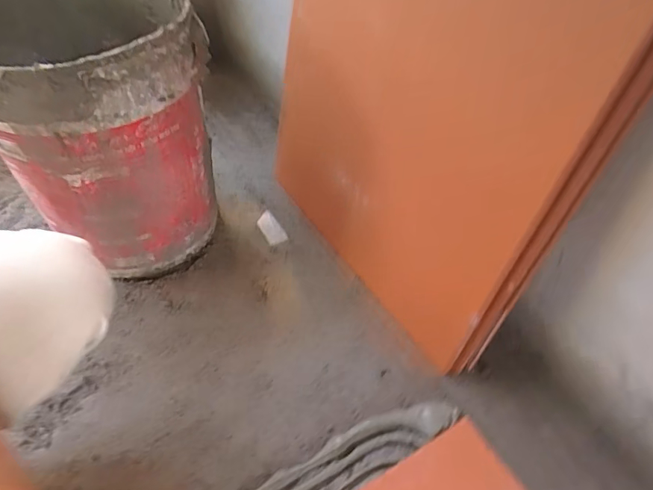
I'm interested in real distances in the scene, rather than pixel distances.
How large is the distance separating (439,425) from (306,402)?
0.546 ft

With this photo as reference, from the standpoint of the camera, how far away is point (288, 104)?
2.839 ft

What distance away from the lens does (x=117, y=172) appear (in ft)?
1.82

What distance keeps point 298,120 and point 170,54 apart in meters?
0.41

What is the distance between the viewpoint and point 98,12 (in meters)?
0.68

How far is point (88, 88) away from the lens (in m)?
0.46

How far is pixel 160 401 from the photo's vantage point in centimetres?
56.1

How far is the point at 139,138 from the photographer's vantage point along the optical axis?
53.8cm

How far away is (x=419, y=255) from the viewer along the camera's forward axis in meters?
1.28

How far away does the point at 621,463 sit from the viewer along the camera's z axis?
519mm

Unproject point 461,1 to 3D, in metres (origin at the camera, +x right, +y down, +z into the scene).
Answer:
(0.181, -0.326, 0.594)

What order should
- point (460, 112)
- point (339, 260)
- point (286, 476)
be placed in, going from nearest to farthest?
point (286, 476) → point (339, 260) → point (460, 112)

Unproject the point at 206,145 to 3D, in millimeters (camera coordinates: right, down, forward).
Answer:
(-184, -152, 678)

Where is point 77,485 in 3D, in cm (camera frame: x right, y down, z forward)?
(-27.8, 26.8, 49.6)

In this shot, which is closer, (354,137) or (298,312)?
(298,312)

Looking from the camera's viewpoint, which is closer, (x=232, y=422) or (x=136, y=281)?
(x=232, y=422)

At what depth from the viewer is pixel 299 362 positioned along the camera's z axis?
60.5 cm

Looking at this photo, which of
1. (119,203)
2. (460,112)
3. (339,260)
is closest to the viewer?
(119,203)

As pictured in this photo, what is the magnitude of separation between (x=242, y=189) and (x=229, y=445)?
0.48m

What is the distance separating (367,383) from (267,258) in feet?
0.87

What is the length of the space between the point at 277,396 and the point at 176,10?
1.808 feet

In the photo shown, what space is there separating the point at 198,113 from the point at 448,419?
1.699 ft

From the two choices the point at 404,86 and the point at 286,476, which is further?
the point at 404,86
